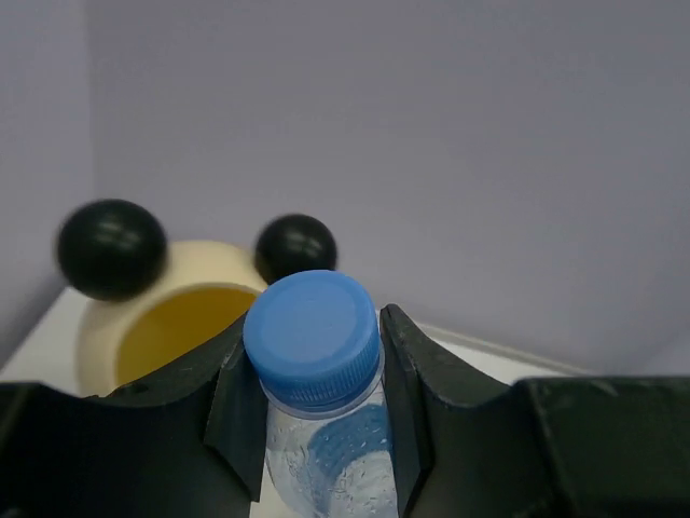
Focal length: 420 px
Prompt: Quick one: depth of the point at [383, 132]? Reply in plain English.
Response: In this image, the depth of the point at [383, 132] is roughly 62.0 cm.

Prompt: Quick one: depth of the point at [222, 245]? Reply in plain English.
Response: In this image, the depth of the point at [222, 245] is roughly 35.9 cm.

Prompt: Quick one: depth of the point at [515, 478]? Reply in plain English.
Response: In this image, the depth of the point at [515, 478] is roughly 4.0 cm.

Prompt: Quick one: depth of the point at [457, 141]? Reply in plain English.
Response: In this image, the depth of the point at [457, 141] is roughly 62.3 cm.

